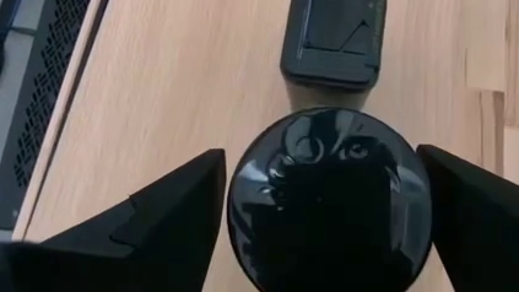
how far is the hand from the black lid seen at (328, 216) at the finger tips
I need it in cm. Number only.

3

